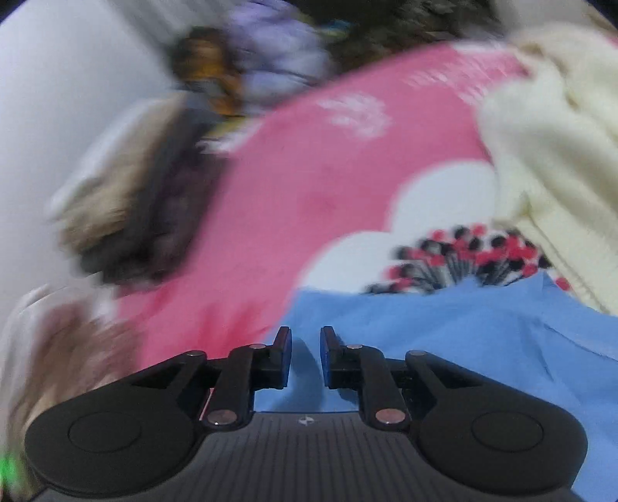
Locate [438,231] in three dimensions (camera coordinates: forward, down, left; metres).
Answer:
(0.171, -0.021, -0.084)

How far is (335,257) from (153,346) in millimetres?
213

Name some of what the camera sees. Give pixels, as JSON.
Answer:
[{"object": "cream knit", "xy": [552, 155]}]

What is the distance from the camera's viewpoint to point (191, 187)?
15.51 inches

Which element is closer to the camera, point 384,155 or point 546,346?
point 546,346

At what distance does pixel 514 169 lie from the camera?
0.478 feet

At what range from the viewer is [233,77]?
76.8cm

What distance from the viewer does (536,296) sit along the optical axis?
0.105 metres

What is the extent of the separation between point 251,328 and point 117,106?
153.6 centimetres

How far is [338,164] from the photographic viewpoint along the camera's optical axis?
27.6 cm

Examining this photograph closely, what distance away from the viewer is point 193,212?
388mm

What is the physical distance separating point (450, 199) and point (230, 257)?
0.208 m

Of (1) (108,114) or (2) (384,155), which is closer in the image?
(2) (384,155)

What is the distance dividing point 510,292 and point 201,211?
394 mm

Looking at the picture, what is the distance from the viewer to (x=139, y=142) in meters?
0.293

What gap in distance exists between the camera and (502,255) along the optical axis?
136 mm

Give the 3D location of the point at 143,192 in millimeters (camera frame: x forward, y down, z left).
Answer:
(280, -82, 185)

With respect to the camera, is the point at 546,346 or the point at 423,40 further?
the point at 423,40
